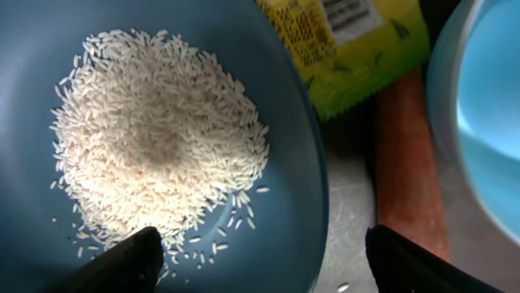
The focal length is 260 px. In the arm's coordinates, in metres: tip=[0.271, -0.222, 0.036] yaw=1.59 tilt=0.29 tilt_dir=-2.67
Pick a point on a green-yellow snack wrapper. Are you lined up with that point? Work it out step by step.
Green-yellow snack wrapper: pixel (356, 41)
Where the gripper would land: (269, 202)
Error right in the picture ≈ 0.030 m
Error up in the picture ≈ 0.068 m
Picture right, in the arm's axes = (cos(yaw), sin(yaw)) = (cos(1.59), sin(1.59)) = (-0.019, 1.000)
Picture up, in the arm's axes = (-sin(yaw), cos(yaw)) = (-1.000, -0.019)
Move = error right × picture right + error up × picture up = 0.030 × (-0.019, 1.000) + 0.068 × (-1.000, -0.019) = (-0.069, 0.029) m
Target = tip + move = (0.271, -0.222) + (-0.069, 0.029) = (0.202, -0.193) m
Distance to move = √((-0.069)² + 0.029²) = 0.075 m
Lined up (within 0.02 m)? 0.075 ≥ 0.02, so no
